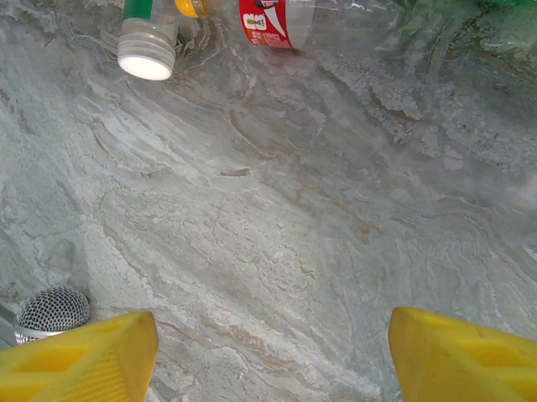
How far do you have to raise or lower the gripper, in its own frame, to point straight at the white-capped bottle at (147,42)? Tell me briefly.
It's 0.076 m up.
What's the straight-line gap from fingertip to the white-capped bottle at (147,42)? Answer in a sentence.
From the end effector fingertips to the white-capped bottle at (147,42) it is 0.222 m.
